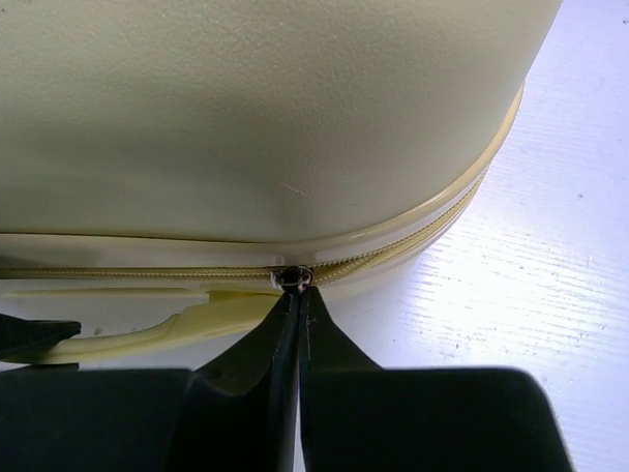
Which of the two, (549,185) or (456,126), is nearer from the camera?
(456,126)

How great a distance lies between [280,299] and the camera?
130 millimetres

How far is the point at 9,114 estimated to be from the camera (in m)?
0.082

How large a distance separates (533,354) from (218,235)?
0.661 ft

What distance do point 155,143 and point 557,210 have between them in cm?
25.6

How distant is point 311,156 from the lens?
0.310ft

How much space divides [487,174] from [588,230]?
0.230 ft

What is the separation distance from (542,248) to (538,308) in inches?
1.52

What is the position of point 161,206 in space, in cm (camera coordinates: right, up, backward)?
(-4.1, 0.8, -11.0)

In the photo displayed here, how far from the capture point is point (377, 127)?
90 mm

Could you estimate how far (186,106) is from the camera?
0.081 meters

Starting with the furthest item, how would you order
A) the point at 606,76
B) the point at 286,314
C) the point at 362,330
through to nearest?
the point at 606,76 → the point at 362,330 → the point at 286,314

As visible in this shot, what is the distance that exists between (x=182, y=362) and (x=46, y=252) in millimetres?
136

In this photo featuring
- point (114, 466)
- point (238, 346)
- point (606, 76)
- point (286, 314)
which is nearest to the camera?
point (114, 466)

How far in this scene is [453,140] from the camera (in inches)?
4.04

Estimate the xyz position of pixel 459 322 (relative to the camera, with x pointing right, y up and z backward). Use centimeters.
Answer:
(8.7, -5.2, -24.2)

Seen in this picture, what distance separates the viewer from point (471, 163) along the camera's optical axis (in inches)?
4.72

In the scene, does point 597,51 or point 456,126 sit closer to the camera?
point 456,126

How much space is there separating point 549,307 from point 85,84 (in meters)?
0.255

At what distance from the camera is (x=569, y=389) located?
22.4 cm

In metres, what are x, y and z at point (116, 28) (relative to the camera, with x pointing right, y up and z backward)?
(-0.033, 0.035, -0.069)

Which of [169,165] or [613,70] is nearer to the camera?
[169,165]

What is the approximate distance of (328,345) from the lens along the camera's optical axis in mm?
91
